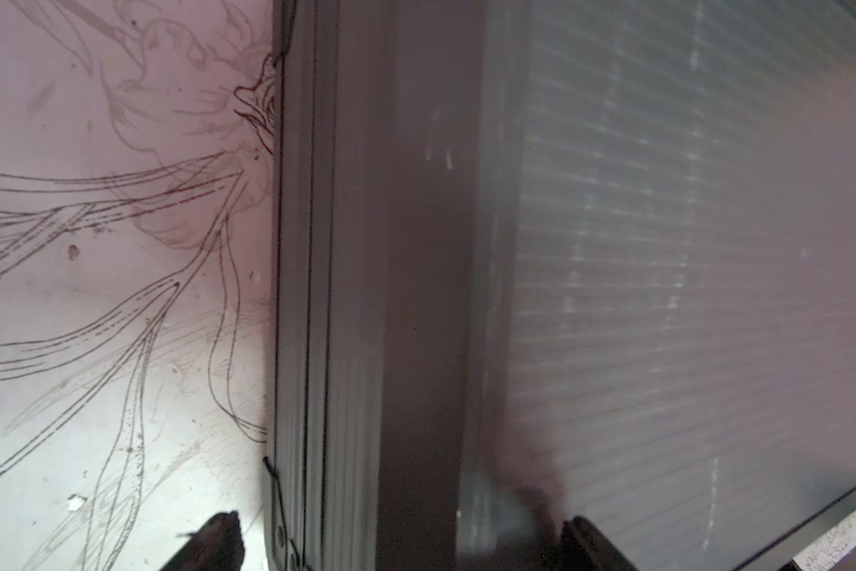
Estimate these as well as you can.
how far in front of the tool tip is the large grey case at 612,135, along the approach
The forward distance from the fingertips along the approach axis to the large grey case at 612,135 is 3.3 centimeters.
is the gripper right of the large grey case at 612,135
no
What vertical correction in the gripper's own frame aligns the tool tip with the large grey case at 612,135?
The up/down offset of the large grey case at 612,135 from the tool axis, in gripper coordinates, is 7.5 centimeters up.
